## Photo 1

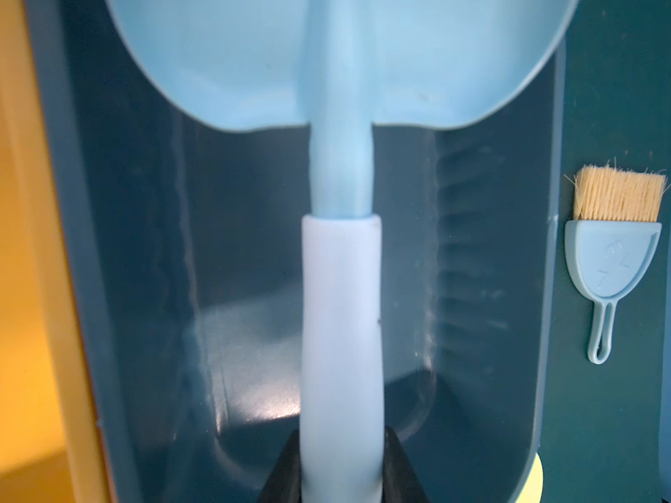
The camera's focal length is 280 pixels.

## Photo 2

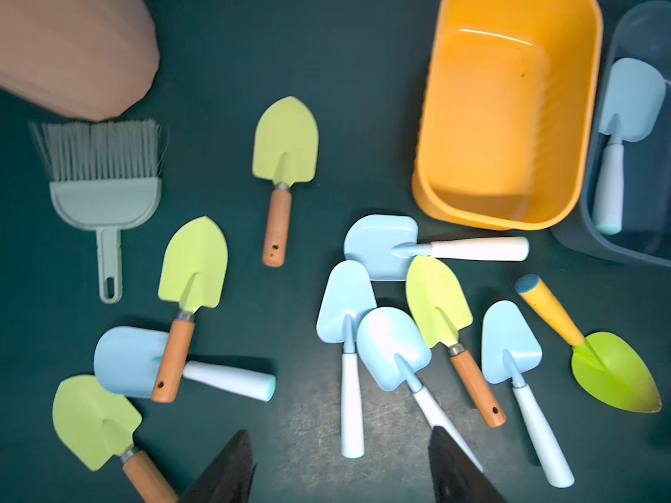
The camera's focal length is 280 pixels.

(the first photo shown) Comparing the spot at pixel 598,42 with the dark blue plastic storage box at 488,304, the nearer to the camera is the dark blue plastic storage box at 488,304.
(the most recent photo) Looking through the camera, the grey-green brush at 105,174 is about 33.1 cm away.
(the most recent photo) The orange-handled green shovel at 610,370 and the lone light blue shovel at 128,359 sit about 55.6 cm from each other.
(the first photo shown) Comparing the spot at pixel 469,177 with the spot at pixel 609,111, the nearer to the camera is the spot at pixel 469,177.
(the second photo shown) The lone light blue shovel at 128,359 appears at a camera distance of 31.1 cm.
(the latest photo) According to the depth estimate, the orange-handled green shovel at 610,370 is 32.1 cm from the camera.
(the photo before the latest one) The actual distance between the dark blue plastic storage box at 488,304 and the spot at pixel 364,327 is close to 10.3 cm.
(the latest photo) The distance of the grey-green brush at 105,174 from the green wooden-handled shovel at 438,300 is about 40.6 cm.
